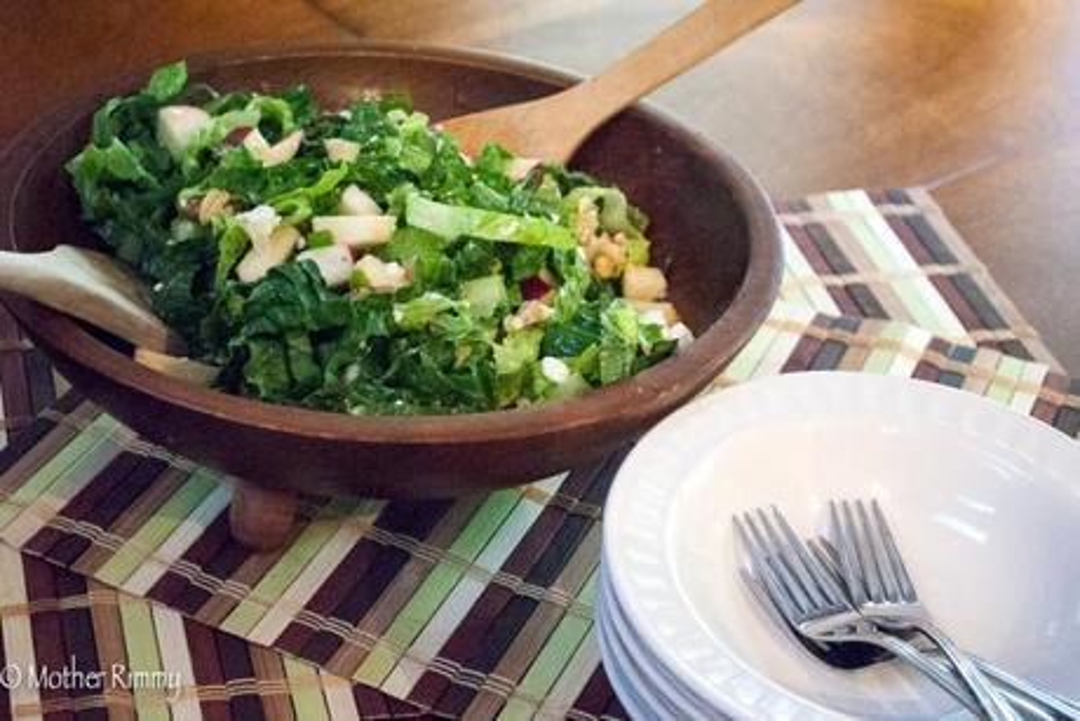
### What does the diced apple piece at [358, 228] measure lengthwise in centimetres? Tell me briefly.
Maybe 3.5 cm.

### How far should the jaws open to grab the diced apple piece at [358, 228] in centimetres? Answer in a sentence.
I'd say 1.3 cm.

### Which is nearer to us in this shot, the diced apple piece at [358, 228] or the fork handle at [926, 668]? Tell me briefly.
Looks like the fork handle.

